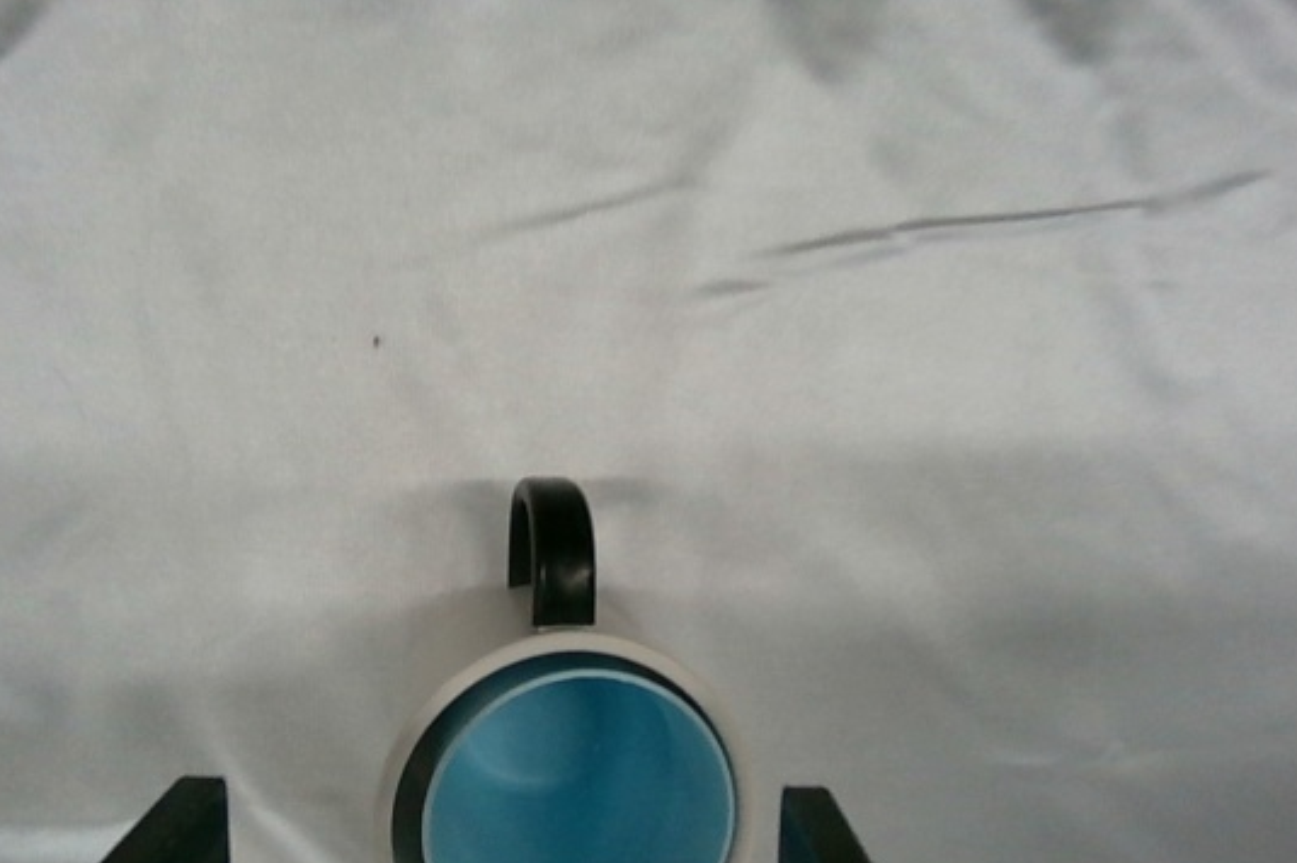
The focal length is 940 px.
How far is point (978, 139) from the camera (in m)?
0.317
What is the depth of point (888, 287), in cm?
31.7
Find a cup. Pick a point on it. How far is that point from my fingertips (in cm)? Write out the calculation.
Where the fingertips would meet: pixel (505, 828), depth ≈ 16.4 cm
Cup: pixel (561, 791), depth ≈ 30.7 cm
Ahead = object depth − fingertip depth = 30.7 − 16.4 = 14.3 cm
Right of the fingertips ≈ 0.9 cm
Down from the fingertips ≈ 4.2 cm
Straight-line distance = √(ahead² + right² + down²) = √(14.3² + 0.9² + 4.2²) = 14.9 cm
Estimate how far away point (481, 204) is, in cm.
29.3
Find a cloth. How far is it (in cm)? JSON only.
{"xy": [873, 231], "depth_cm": 31.4}
